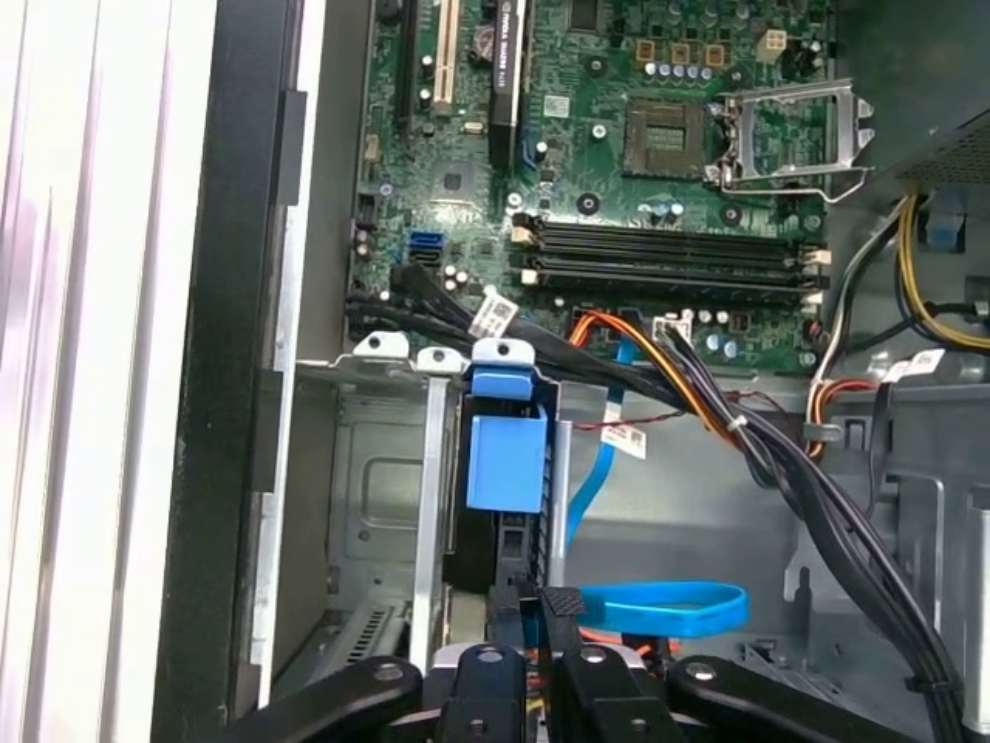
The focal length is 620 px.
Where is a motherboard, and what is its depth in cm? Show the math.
Location: (548, 146)
Opposite edges: (359, 180), (805, 186)
Apparent size = sqrt((805 - 359)^2 + (186 - 180)^2) = 446 px
Actual size ≈ 23.0 cm
Distance = focal length * actual size / apparent size = 620 * 23.0 / 446 = 32.0 cm
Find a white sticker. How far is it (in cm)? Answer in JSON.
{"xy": [497, 310], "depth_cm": 24.2}
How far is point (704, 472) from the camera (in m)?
0.33
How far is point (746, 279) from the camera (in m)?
0.31
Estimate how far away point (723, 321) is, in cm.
30.6
